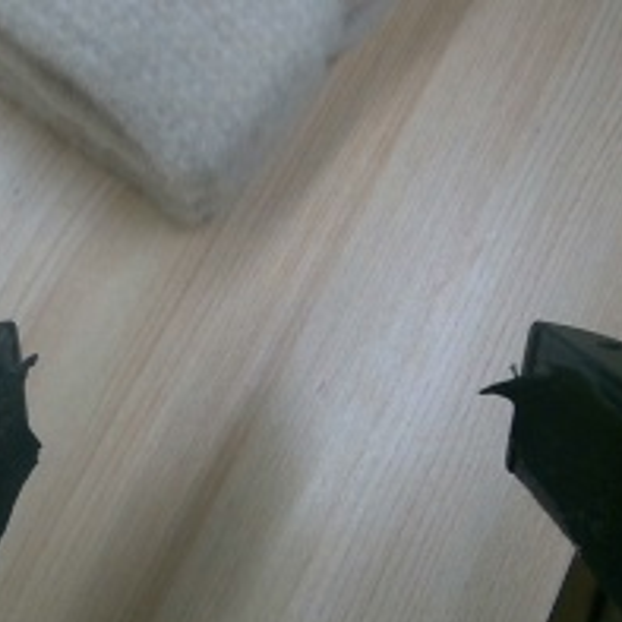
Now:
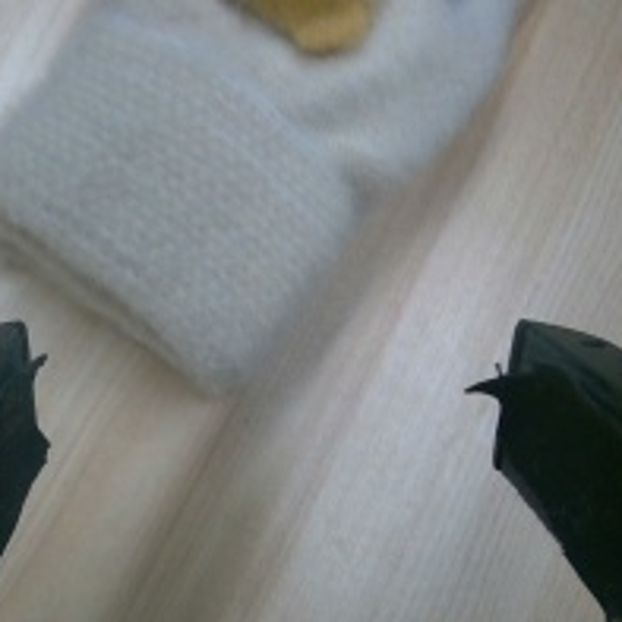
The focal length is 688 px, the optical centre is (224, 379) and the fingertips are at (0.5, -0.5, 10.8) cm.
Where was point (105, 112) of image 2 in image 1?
out of view
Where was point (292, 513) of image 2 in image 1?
[270, 355]
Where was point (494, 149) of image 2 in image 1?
out of view
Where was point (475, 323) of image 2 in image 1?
[470, 166]
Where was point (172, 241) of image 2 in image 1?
[136, 16]
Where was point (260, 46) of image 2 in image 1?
out of view
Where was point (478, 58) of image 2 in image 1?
out of view
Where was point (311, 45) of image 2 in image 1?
out of view
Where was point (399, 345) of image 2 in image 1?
[389, 184]
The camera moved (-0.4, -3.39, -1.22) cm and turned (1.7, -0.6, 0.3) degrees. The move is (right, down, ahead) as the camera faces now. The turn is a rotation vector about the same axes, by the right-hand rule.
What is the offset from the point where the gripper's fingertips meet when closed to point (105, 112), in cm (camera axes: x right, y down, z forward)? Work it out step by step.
Match in image 1: out of view, so can't triangulate
Depth ≈ 13.9 cm
Right of the camera = (x − centre x) × depth ÷ focal length = (105 − 224) × 13.9 ÷ 688 = -2.4 cm
Down from the camera = (y − centre y) × depth ÷ focal length = (112 − 379) × 13.9 ÷ 688 = -5.4 cm
From the fingertips = (right, down, depth) − fingertips = (-2.4, -5.4, 13.9) − (0.5, -0.5, 10.8) = (-2.9, -4.9, 3.1) cm
Would closing now pinch that exact spot? no
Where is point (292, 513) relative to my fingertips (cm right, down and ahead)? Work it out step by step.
Match in image 1: (270, 355)
Lens distortion: small
Without the rotation = (270, 355) rotated by (-1.7, 0.6, -0.3) degrees = (277, 375)
Shift in y = 375 − 513 = -138 px
Pixels from centre = 375 − 379 = -4 px
Depth = (focal length × move down − pixels from centre × move ahead) ÷ shift = (688 × (-3.39) − (-4) × (-1.22)) ÷ (-138) = (-2332.32 − 4.88) ÷ (-138) = -2337.2 ÷ (-138) = 16.9 cm
Right of the camera = (x − centre x) × depth ÷ focal length = (292 − 224) × 16.9 ÷ 688 = 1.7 cm
Down from the camera = (y − centre y) × depth ÷ focal length = (513 − 379) × 16.9 ÷ 688 = 3.3 cm
From the fingertips = (right, down, depth) − fingertips = (1.7, 3.3, 16.9) − (0.5, -0.5, 10.8) = (1.2, 3.8, 6.1) cm
Would closing now pinch that exact spot? no
